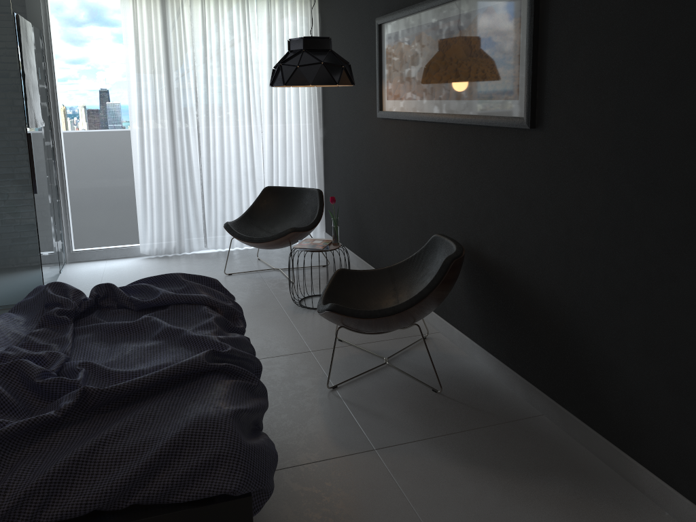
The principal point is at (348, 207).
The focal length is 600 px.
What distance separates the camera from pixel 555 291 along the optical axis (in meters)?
2.70

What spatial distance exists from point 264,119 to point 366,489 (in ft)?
13.7

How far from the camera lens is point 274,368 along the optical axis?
337 centimetres

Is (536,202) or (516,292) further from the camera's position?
(516,292)

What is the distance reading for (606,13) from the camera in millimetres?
2283

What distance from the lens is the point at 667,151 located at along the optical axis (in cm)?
206

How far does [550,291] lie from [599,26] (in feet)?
3.82

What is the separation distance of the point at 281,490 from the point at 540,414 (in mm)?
1281

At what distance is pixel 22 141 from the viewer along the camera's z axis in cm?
428

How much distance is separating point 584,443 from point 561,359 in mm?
355

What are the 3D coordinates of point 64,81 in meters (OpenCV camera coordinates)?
(-2.56, -1.14, 5.42)

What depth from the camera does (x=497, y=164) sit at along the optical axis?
10.1 feet

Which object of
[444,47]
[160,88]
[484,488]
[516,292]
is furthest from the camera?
[160,88]

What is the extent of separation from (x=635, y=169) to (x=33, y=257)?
13.3ft

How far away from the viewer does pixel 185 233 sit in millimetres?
5863

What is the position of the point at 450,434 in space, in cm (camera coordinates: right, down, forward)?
(46, 102, 268)

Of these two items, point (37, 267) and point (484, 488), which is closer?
point (484, 488)

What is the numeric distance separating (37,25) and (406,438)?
469 cm

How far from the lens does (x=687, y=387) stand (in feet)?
6.73

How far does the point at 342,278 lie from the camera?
3.62 metres

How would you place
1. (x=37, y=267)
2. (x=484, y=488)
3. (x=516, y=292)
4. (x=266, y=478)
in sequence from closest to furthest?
(x=266, y=478) < (x=484, y=488) < (x=516, y=292) < (x=37, y=267)

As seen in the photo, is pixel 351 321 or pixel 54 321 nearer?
pixel 54 321

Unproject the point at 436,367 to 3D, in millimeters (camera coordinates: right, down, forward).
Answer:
(495, 892, 3348)
